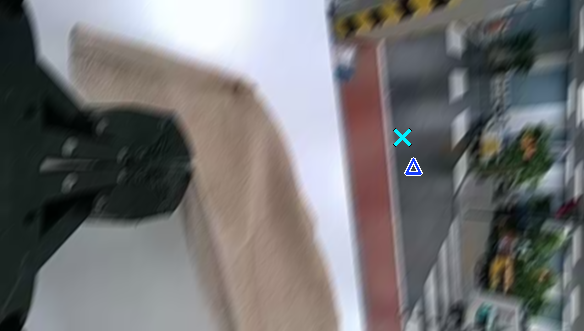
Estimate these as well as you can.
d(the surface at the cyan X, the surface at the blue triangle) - 0.56 m
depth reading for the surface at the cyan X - 3.36 m
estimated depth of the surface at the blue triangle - 3.72 m
